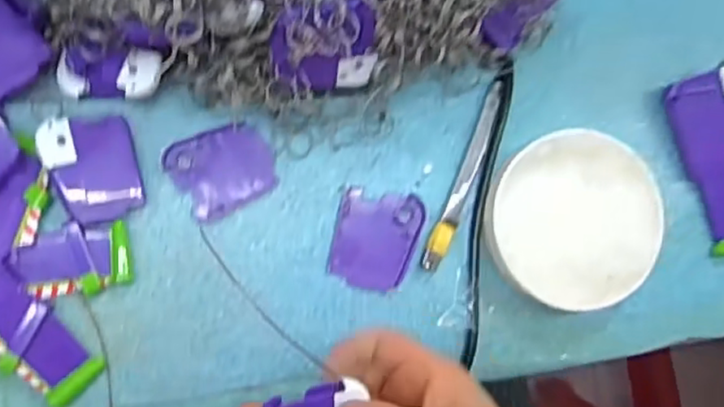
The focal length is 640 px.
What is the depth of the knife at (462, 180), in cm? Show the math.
Edges: (501, 84), (426, 271)
Actual size across the view ≈ 12.7 cm
Size in the image = √((501 − 426)² + (271 − 84)²) = 201 px
Distance from the camera = focal length × actual size ÷ size in the image = 640 × 12.7 ÷ 201 = 40.4 cm
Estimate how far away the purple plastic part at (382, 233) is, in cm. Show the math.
Edges: (389, 193), (369, 290)
Actual size across the view ≈ 6.2 cm
Size in the image = √((389 − 369)² + (290 − 193)²) = 99 px
Distance from the camera = focal length × actual size ÷ size in the image = 640 × 6.2 ÷ 99 = 40.1 cm
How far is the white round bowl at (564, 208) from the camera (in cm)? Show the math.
Edges: (574, 128), (574, 311)
Actual size across the view ≈ 11.3 cm
Size in the image = 311 − 128 = 183 px
Distance from the camera = focal length × actual size ÷ size in the image = 640 × 11.3 ÷ 183 = 39.5 cm
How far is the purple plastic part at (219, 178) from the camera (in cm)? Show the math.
Edges: (179, 189), (266, 141)
Actual size across the view ≈ 6.1 cm
Size in the image = √((266 − 179)² + (189 − 141)²) = 99 px
Distance from the camera = focal length × actual size ÷ size in the image = 640 × 6.1 ÷ 99 = 39.4 cm
